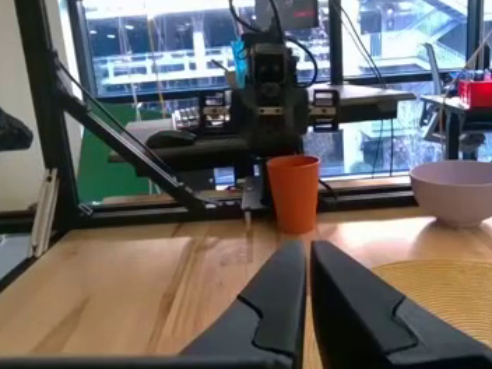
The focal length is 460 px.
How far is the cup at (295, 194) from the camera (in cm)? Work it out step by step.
Actual size ≈ 6.6 cm
Edge pixels: (273, 194), (317, 194)
Size in pixels = 317 - 273 = 44 px
Depth = focal length × actual size / size in pixels = 460 × 6.6 / 44 = 69.0 cm
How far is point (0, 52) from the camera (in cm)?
302.3
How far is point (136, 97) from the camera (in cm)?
346.6
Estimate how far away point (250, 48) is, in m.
0.642
